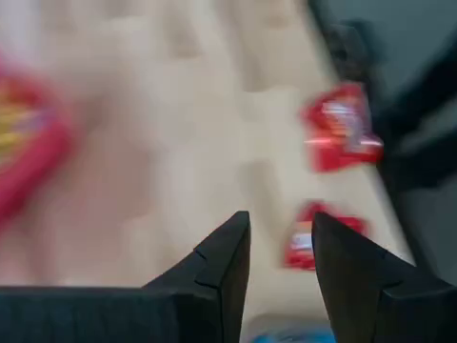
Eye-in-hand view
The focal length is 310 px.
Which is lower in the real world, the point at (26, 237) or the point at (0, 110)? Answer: the point at (26, 237)
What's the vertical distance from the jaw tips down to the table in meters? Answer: about 0.189 meters
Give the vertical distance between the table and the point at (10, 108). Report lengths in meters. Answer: about 0.041 meters
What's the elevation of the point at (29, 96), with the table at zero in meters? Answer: about 0.034 meters
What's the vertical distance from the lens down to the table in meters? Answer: about 0.298 meters
